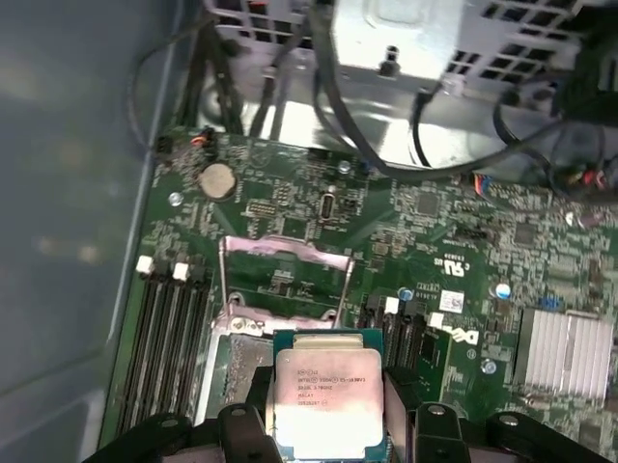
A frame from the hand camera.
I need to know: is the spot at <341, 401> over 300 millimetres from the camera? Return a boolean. False
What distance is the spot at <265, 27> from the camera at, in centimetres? 22.2 centimetres
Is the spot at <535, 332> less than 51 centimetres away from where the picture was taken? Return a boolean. True
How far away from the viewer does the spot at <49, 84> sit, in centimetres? 13.8 centimetres
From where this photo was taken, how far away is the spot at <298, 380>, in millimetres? 154 millimetres
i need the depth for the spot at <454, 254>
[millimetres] 221 millimetres
